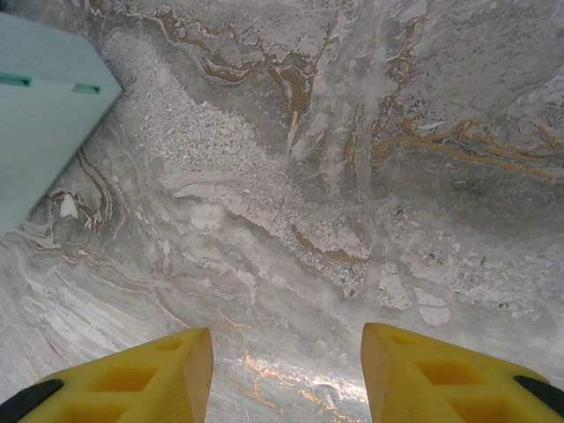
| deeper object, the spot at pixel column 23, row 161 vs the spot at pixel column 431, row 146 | The spot at pixel column 23, row 161. |
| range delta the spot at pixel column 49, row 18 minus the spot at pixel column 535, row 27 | 14cm. |
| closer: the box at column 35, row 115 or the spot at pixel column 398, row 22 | The spot at pixel column 398, row 22. |
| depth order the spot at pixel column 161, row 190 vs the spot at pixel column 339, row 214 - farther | The spot at pixel column 161, row 190. |
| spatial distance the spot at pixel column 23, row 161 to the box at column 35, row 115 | 4cm. |
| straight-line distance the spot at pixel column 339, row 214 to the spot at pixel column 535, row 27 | 10cm. |
